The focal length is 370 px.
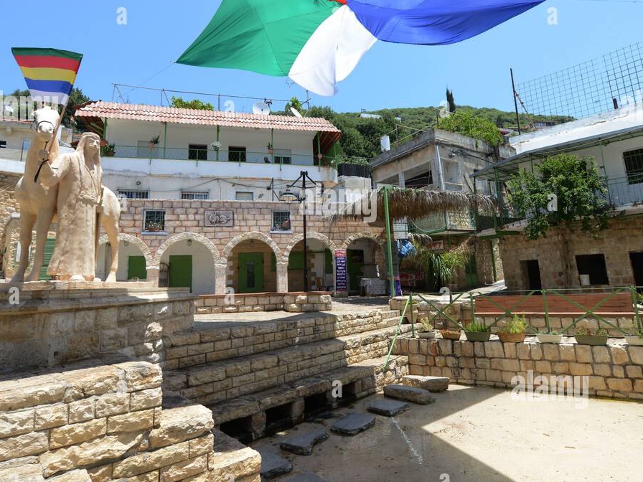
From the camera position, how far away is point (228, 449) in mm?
3967

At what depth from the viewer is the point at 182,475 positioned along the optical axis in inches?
131

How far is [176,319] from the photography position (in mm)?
5732

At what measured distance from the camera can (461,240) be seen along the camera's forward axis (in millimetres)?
18410

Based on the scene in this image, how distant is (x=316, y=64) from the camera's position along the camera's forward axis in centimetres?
662

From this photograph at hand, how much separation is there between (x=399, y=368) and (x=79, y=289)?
22.6ft

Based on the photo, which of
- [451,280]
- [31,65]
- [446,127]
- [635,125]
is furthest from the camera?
[446,127]

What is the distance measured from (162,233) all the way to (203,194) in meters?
5.36

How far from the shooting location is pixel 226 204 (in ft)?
54.1

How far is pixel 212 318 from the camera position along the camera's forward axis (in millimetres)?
9108

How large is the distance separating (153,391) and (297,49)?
5.63 metres

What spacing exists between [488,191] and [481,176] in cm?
446

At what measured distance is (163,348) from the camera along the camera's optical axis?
17.3 ft

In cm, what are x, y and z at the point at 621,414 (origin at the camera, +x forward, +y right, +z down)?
(616, 513, 297)

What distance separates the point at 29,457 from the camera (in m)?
2.63

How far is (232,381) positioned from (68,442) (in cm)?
307

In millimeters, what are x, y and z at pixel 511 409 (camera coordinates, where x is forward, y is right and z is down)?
(6637, 3454, 3064)

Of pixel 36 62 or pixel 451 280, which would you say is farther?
pixel 451 280

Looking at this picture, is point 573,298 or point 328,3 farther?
point 573,298

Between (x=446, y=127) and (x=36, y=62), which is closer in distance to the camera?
(x=36, y=62)

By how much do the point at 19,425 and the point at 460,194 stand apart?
15.9 metres

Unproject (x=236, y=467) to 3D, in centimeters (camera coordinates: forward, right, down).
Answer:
(359, -79, 214)

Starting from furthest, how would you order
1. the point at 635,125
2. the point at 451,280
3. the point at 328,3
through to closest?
the point at 451,280
the point at 635,125
the point at 328,3
